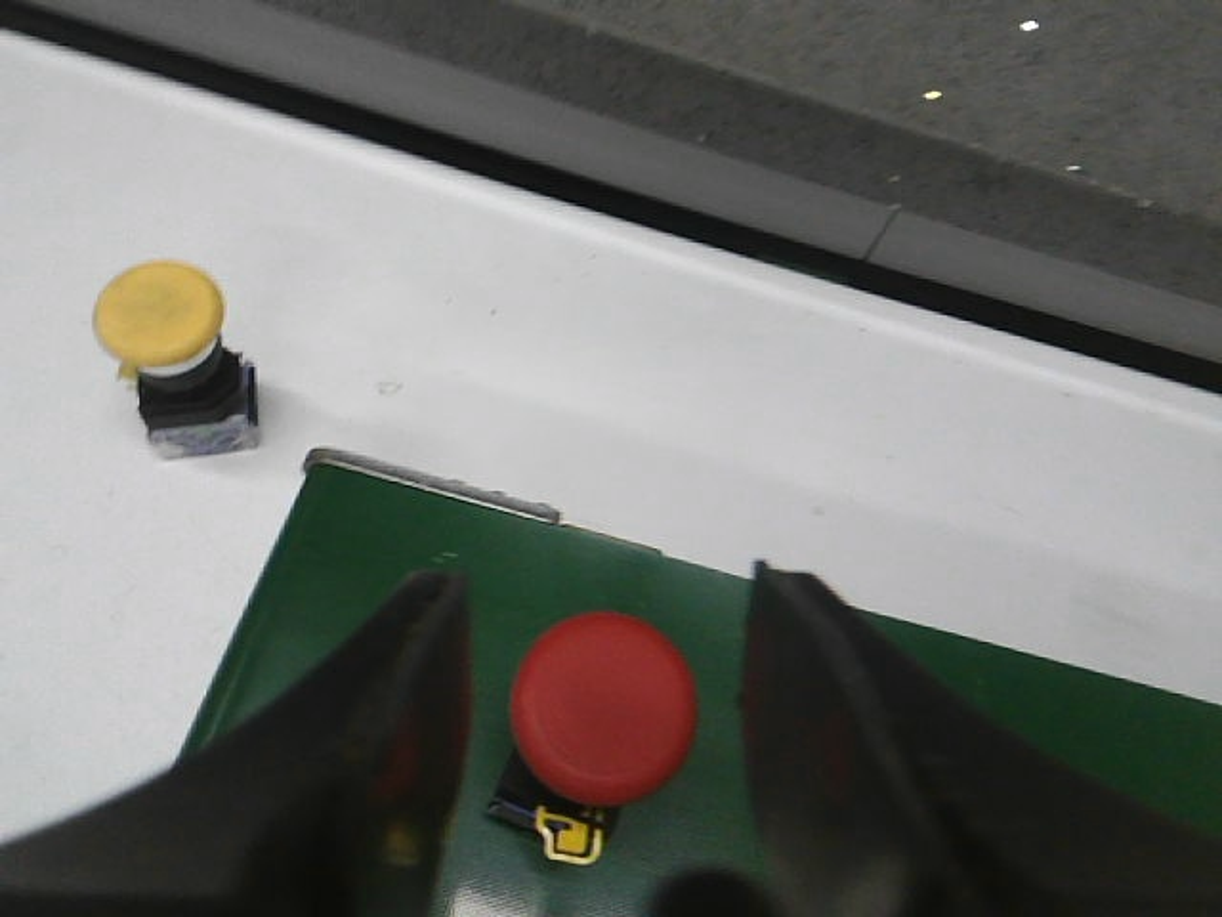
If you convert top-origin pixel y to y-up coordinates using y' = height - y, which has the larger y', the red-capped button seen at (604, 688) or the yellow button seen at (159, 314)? the yellow button
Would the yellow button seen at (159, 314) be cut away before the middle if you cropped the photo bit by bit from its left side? yes
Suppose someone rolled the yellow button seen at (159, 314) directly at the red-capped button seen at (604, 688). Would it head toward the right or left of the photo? right
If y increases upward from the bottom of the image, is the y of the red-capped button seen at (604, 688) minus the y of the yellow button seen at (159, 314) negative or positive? negative
